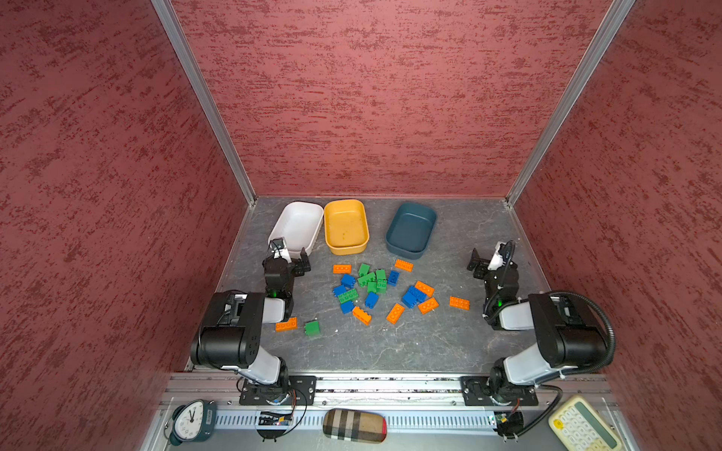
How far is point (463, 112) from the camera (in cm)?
95.3
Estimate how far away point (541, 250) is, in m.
1.076
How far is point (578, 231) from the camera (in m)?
0.882
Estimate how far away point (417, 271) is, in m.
1.007
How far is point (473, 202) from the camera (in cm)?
123.3
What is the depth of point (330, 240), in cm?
108.8
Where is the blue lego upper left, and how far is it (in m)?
(347, 280), 0.959 m
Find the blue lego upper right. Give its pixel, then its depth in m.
(394, 276), 0.972 m
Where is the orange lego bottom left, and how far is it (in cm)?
(360, 314), 87.2 cm
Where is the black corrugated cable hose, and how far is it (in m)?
(612, 338), 0.426 m
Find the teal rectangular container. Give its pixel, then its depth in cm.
(408, 232), 113.5 cm
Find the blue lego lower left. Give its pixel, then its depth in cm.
(346, 308), 90.9 cm
